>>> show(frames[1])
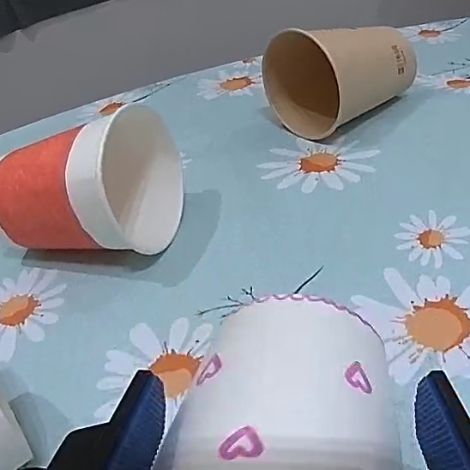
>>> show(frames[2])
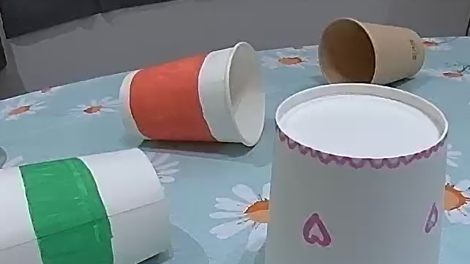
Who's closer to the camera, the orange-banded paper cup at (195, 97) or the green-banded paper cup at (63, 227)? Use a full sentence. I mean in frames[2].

Looking at the orange-banded paper cup at (195, 97) and the green-banded paper cup at (63, 227), the camera sits closer to the green-banded paper cup.

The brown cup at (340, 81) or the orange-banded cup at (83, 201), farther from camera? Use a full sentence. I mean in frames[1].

Of the brown cup at (340, 81) and the orange-banded cup at (83, 201), the one farther from the camera is the brown cup.

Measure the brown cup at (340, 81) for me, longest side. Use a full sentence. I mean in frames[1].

The overall length of the brown cup at (340, 81) works out to 10.0 cm.

